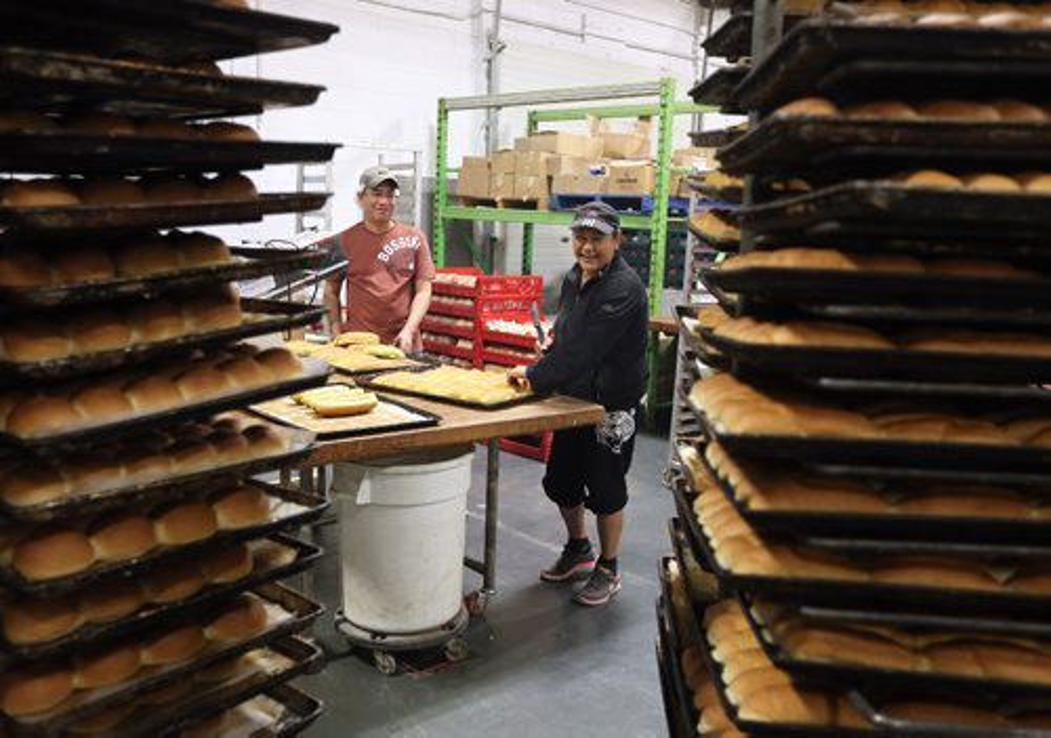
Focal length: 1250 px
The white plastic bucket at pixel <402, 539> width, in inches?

17.0 in

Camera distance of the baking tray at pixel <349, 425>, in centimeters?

412.0 cm

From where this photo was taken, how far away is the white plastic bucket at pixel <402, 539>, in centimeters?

434.6 cm

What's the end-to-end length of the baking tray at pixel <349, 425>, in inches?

25.1 in

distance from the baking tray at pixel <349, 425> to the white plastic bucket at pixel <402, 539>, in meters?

0.489 m

